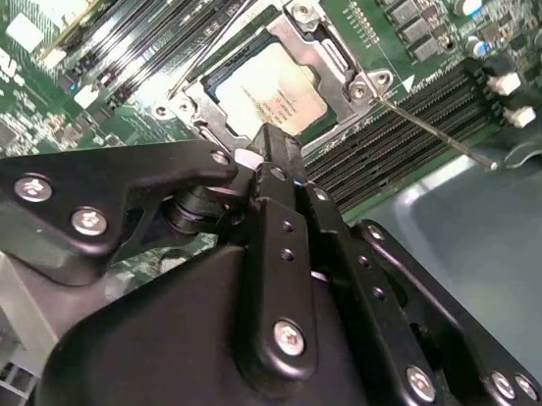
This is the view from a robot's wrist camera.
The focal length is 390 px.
From this vantage point, how far off is the flat square silver-grey cpu, in centimetres?
Answer: 18.5
To grasp the flat square silver-grey cpu, what opening width is needed, in centimetres?
Answer: 4.6
